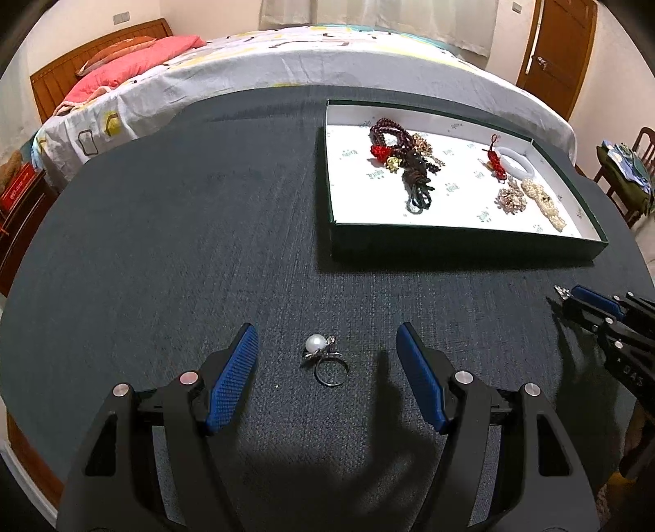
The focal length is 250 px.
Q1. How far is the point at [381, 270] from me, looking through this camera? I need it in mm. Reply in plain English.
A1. 165 mm, roughly.

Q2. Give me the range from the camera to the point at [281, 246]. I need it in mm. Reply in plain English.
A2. I'd say 175 mm.

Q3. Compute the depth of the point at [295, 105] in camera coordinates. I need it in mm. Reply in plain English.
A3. Somewhere near 344 mm.

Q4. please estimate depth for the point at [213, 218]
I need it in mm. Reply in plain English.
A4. Roughly 189 mm from the viewpoint.

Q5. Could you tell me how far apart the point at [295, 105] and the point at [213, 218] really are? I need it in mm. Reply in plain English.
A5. Somewhere around 270 mm.

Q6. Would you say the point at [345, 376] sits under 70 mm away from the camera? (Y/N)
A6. N.

